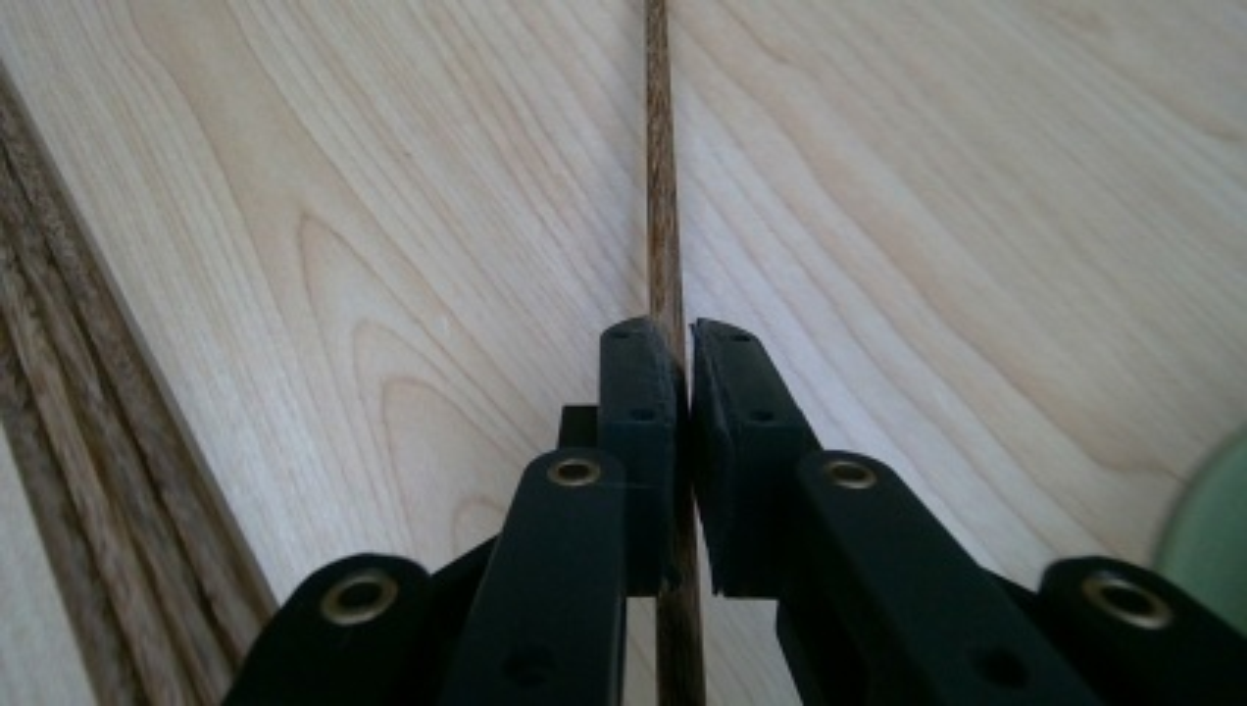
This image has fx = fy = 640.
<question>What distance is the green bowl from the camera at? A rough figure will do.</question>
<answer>13 centimetres</answer>
